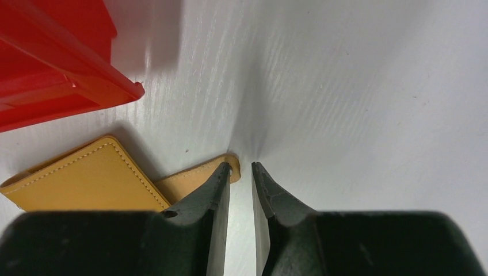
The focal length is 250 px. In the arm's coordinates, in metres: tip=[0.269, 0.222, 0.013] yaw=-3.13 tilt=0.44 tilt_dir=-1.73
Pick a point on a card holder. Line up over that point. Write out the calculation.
Card holder: pixel (92, 178)
Going straight down, the gripper lands at: (239, 159)
Gap right in the image ~ -0.087 m
Gap up in the image ~ -0.004 m
Image right, in the arm's axes = (cos(yaw), sin(yaw)) = (cos(-3.13), sin(-3.13)) = (-1.000, -0.012)
Image up, in the arm's axes = (-sin(yaw), cos(yaw)) = (0.012, -1.000)
Move = gap right * image right + gap up * image up = -0.087 * (-1.000, -0.012) + (-0.004) * (0.012, -1.000) = (0.087, 0.005) m
Target = tip + move = (0.269, 0.222) + (0.087, 0.005) = (0.356, 0.227) m
Distance to move = sqrt(0.087**2 + 0.005**2) = 0.087 m
Already lined up (within 0.02 m)? 0.087 >= 0.02, so no
